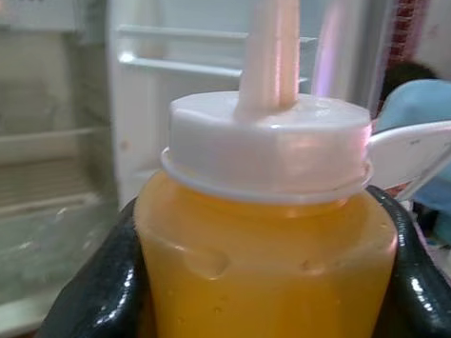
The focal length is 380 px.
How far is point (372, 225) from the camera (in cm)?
6.6
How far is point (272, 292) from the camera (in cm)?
5.8
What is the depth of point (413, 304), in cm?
5.9
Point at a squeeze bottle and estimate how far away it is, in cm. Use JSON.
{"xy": [260, 334], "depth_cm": 6.1}
